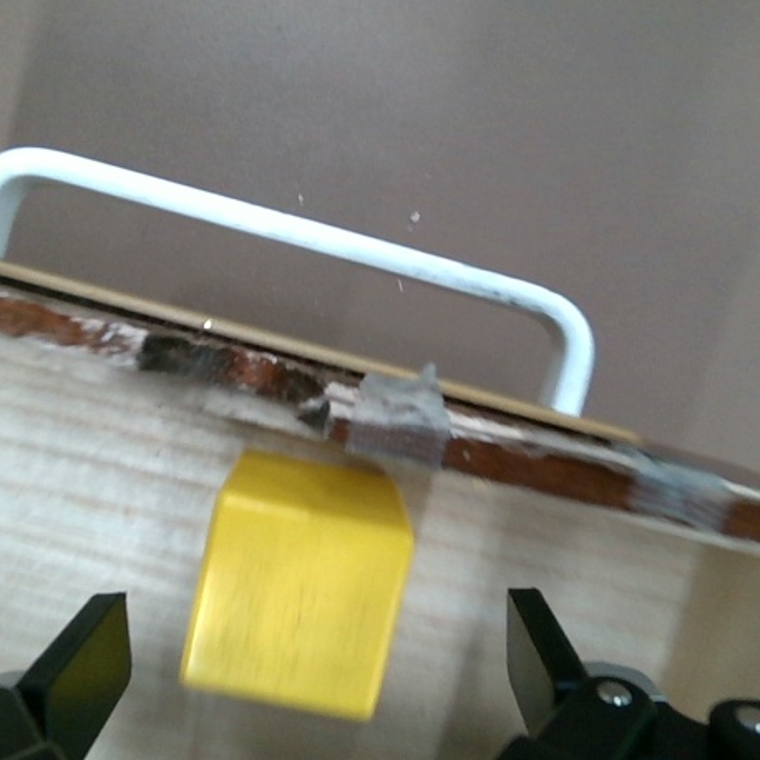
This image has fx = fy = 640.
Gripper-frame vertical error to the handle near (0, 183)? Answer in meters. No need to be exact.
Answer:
It's 0.11 meters up.
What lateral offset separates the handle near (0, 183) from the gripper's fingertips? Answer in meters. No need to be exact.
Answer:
Roughly 0.08 meters left for the handle near (0, 183).
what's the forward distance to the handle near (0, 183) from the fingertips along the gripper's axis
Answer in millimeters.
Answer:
8 millimeters ahead.
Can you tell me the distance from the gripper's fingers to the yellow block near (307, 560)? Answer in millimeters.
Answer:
Around 20 millimeters to the yellow block near (307, 560).
